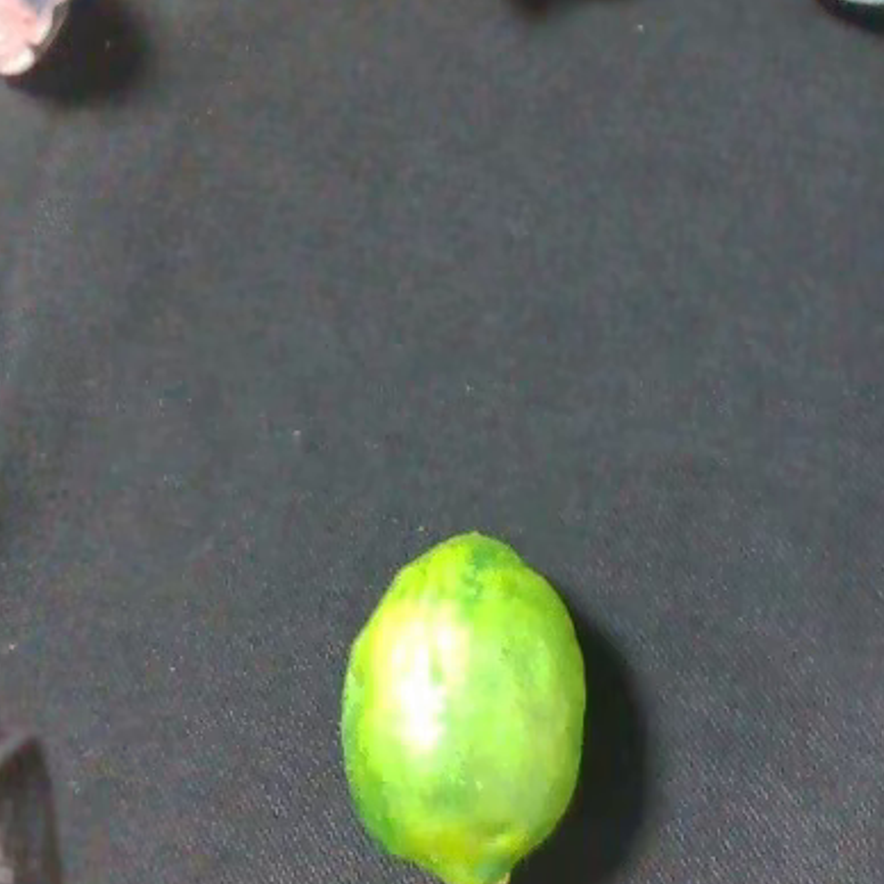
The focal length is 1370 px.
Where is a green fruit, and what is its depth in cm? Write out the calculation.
Location: (463, 682)
Endpoints: (342, 713), (584, 713)
Apparent span = 584 − 342 = 242 px
Physical span ≈ 6.2 cm
Depth = focal length × physical span ÷ apparent span = 1370 × 6.2 ÷ 242 = 35.1 cm
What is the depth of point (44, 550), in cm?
40.6
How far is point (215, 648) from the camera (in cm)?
39.9
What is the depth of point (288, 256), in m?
0.419
